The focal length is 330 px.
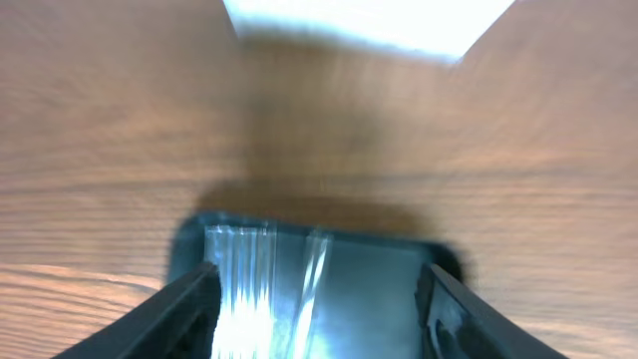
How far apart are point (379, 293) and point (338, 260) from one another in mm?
37

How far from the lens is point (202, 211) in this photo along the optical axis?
23.5cm

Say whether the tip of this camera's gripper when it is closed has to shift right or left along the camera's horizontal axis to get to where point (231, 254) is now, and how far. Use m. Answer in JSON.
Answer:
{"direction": "left", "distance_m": 0.062}

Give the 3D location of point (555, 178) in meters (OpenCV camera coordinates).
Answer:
(0.181, -0.004, 0.247)

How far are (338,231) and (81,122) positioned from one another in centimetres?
20.5

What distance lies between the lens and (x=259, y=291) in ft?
0.747

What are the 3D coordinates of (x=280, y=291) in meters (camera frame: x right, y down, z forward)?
(-0.027, 0.076, 0.229)

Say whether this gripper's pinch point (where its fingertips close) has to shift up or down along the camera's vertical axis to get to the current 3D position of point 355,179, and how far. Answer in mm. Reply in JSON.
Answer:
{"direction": "up", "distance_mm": 32}

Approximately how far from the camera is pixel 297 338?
226 millimetres

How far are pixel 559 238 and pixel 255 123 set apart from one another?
24.4cm

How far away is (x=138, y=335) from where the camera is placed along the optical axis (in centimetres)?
6.5

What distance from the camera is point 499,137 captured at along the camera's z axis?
24.8 centimetres

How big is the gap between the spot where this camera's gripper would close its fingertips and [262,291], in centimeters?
14.5

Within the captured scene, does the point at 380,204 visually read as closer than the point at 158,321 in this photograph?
No

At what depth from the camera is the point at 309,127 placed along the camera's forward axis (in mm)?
243

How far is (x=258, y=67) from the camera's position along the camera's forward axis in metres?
0.246

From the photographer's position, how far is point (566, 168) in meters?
0.248

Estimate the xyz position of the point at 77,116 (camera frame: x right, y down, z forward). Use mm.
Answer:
(-179, -49, 238)

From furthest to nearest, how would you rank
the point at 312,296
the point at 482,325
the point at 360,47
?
1. the point at 360,47
2. the point at 312,296
3. the point at 482,325

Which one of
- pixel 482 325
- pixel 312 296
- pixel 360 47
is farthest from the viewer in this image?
pixel 360 47

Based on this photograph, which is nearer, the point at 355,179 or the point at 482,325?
the point at 482,325

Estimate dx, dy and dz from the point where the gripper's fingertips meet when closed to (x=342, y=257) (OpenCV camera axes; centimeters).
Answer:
(1.6, 2.5, 13.5)

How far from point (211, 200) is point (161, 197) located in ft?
0.118

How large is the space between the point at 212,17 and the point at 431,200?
0.216 meters

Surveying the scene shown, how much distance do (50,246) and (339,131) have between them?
0.732ft

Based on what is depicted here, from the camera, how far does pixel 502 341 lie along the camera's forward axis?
0.197 feet
